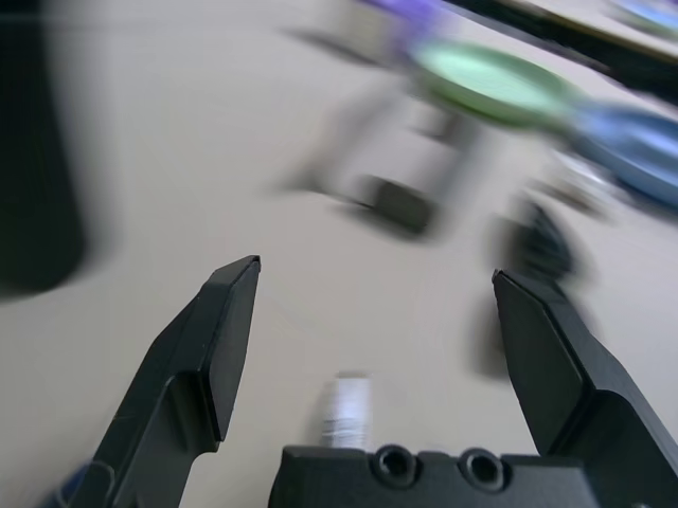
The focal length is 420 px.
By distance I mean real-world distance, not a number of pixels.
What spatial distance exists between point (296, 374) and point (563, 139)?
1.161 ft

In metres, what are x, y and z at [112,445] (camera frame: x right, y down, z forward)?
(-0.035, 0.029, 0.063)

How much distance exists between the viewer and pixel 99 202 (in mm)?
244

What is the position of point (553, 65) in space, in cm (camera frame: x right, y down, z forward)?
(28.6, -25.7, 55.1)

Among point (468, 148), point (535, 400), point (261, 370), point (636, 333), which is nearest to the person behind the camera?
point (535, 400)

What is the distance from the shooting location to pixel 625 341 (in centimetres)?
23.3

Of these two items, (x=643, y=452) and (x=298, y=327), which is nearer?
(x=643, y=452)

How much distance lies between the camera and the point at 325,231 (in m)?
0.26

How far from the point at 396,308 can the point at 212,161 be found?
6.41 inches

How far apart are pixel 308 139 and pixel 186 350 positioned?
26.7 cm

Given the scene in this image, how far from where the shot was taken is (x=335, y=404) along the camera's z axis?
0.602ft

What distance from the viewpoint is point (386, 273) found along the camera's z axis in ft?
0.79

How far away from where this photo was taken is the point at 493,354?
0.21m

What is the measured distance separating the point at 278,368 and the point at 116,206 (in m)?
0.14

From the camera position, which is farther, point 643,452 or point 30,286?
point 30,286

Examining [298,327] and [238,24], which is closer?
[298,327]

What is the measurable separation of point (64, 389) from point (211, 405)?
127mm

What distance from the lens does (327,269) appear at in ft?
0.78

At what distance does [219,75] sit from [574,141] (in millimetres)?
337

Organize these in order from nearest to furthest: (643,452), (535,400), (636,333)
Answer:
(643,452), (535,400), (636,333)

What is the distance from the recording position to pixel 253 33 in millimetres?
457

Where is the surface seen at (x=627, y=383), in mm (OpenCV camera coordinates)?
(54, 23, 77)

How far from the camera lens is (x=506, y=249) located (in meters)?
0.27
